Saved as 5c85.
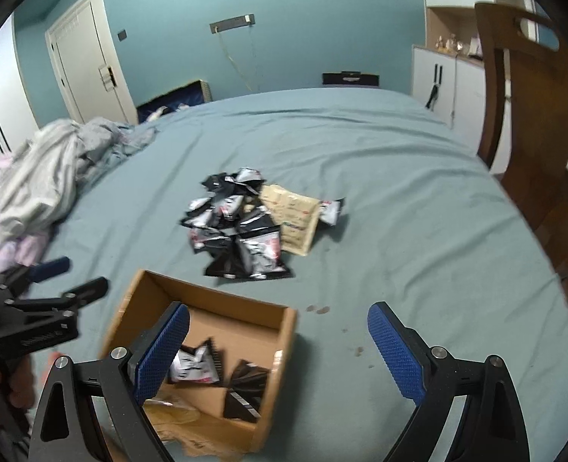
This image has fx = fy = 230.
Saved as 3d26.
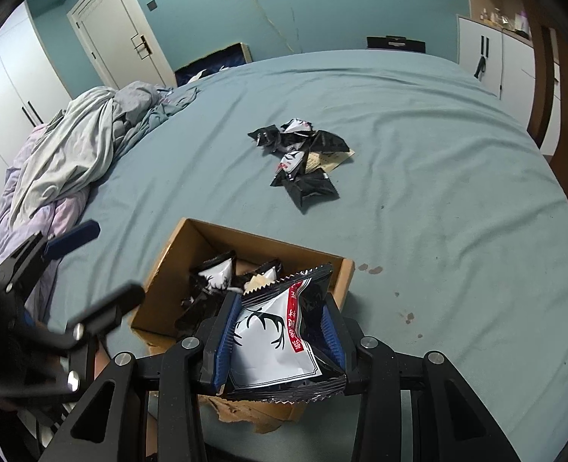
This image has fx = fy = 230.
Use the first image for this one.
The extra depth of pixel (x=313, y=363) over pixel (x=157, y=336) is 0.141 meters.
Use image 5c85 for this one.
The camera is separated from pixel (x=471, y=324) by 0.204 meters.
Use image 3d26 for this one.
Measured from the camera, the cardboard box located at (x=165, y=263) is 0.212 meters away.
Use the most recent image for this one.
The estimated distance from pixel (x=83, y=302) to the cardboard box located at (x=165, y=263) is 0.271 meters.
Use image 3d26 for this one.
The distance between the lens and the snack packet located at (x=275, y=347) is 0.084 meters.
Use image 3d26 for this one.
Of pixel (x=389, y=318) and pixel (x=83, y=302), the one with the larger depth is pixel (x=83, y=302).
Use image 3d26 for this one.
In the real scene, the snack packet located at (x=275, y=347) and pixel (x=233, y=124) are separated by 0.496 meters, point to point.
